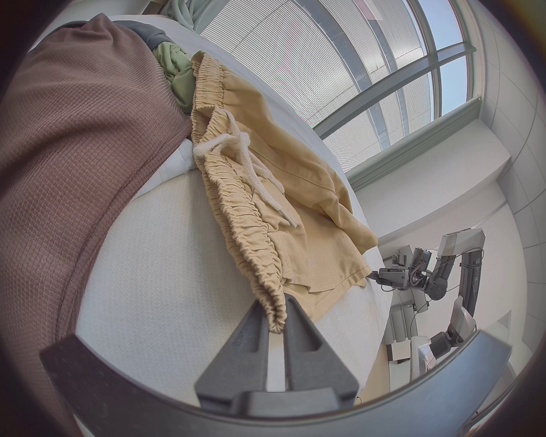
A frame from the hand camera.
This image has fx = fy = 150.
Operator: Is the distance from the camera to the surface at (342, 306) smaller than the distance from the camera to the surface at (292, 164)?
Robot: Nope.
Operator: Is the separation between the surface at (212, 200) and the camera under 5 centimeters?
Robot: Nope.
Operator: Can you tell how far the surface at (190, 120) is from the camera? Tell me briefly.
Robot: Looking through the camera, the surface at (190, 120) is about 11.9 centimeters away.
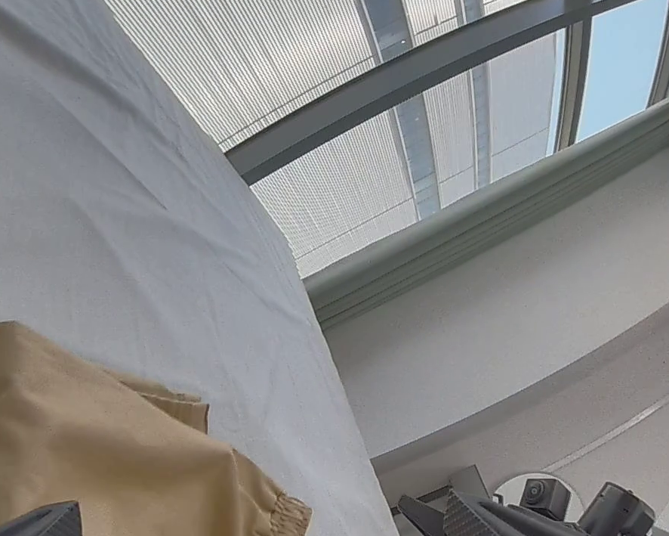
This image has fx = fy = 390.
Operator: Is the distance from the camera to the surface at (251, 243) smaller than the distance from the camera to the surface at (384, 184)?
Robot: Yep.
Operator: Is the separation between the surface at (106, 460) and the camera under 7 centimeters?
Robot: Nope.
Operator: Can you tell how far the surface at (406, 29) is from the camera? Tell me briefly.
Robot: Looking through the camera, the surface at (406, 29) is about 133.7 centimeters away.
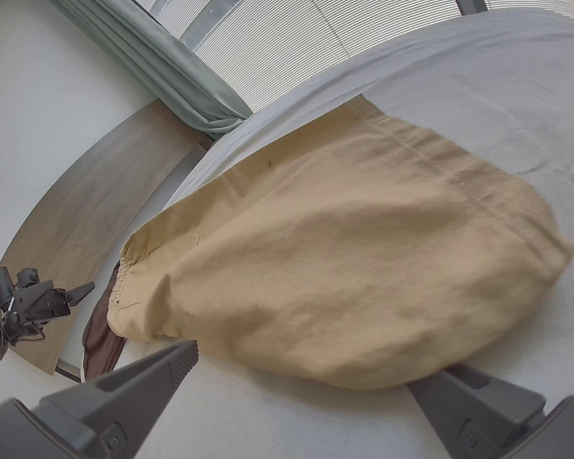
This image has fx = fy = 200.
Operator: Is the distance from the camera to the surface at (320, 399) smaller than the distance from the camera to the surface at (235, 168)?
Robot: Yep.
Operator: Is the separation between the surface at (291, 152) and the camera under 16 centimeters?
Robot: Nope.
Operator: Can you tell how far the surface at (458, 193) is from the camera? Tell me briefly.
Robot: Looking through the camera, the surface at (458, 193) is about 7.6 centimeters away.
